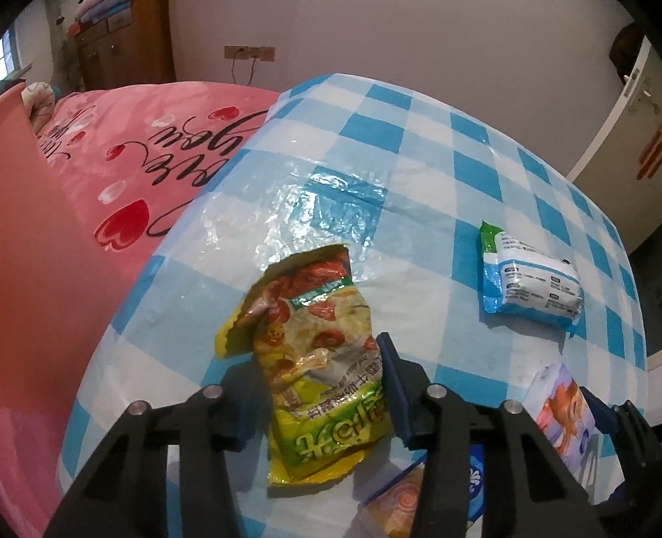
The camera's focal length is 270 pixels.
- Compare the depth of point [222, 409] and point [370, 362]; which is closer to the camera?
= point [222, 409]
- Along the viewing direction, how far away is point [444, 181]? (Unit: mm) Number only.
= 211
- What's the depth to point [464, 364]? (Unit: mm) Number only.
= 134
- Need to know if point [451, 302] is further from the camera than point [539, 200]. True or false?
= false
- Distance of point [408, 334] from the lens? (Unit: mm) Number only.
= 140
